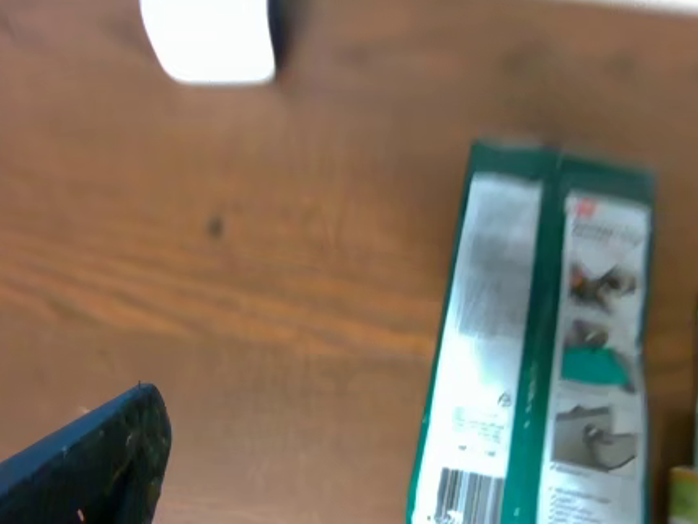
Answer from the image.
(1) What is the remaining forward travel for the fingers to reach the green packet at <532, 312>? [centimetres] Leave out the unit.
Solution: 21.4
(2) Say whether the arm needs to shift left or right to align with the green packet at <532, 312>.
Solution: right
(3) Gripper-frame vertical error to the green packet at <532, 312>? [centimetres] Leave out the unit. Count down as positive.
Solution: 11.8
